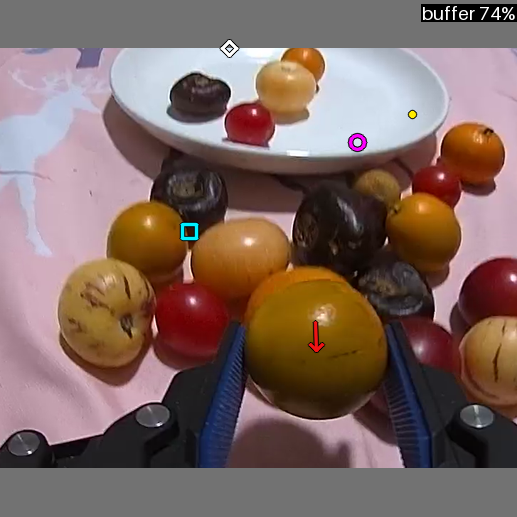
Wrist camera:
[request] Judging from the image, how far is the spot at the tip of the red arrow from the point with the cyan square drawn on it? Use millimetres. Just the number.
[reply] 124
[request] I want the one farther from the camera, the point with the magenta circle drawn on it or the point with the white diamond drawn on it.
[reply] point with the white diamond drawn on it
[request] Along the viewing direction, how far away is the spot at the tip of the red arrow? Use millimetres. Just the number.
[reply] 106
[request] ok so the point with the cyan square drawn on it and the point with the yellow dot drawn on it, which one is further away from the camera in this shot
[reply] point with the yellow dot drawn on it
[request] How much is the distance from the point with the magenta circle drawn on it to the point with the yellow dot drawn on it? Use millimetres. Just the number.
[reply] 60
